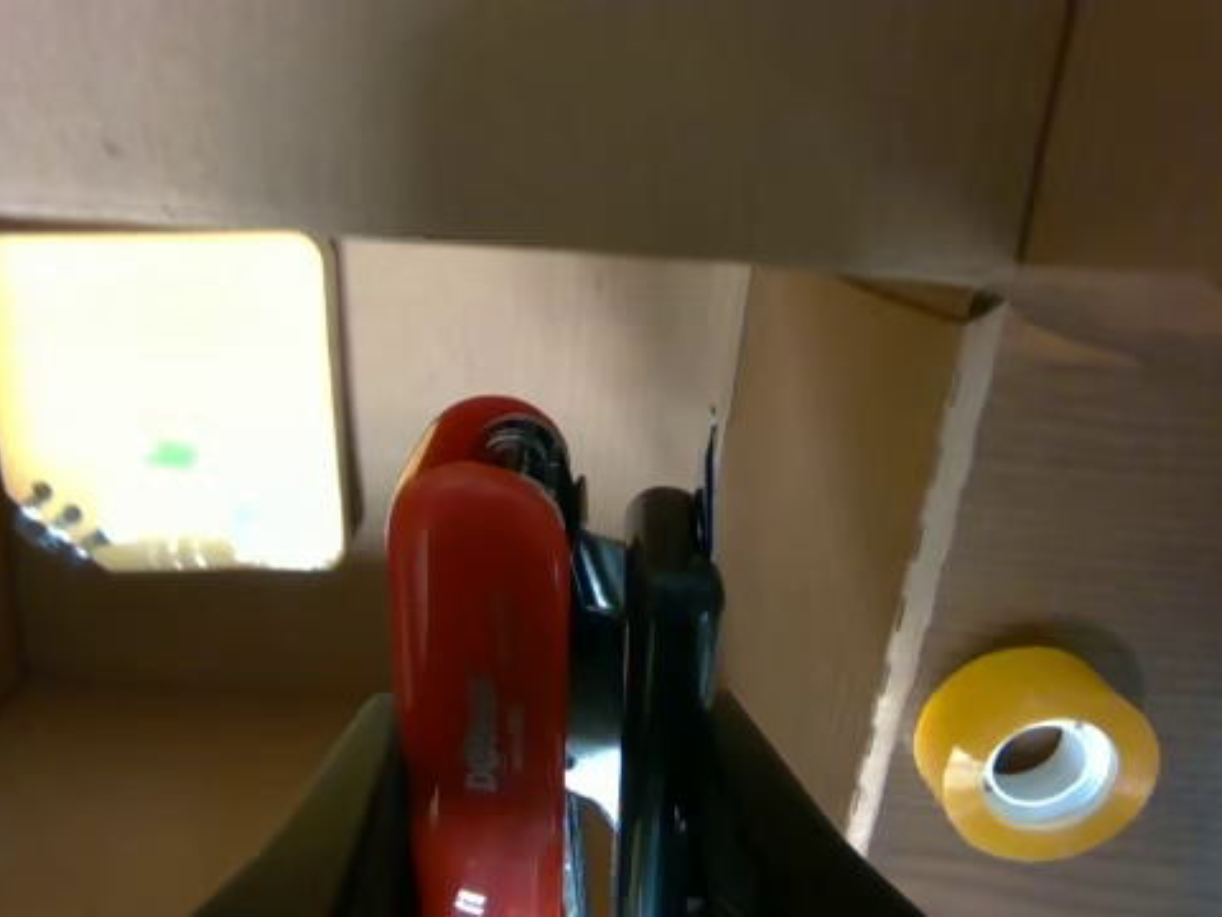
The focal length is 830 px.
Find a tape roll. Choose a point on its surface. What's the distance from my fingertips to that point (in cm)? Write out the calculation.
Where the fingertips would meet: at (535, 758), depth ≈ 9.5 cm
Tape roll: at (1034, 813), depth ≈ 22.1 cm
Ahead = object depth − fingertip depth = 22.1 − 9.5 = 12.6 cm
Right of the fingertips ≈ 13.5 cm
Down from the fingertips ≈ 6.2 cm
Total distance = √(ahead² + right² + down²) = √(12.6² + 13.5² + 6.2²) = 19.5 cm
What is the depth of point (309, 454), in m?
0.19
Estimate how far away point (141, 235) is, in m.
0.18
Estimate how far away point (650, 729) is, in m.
0.07
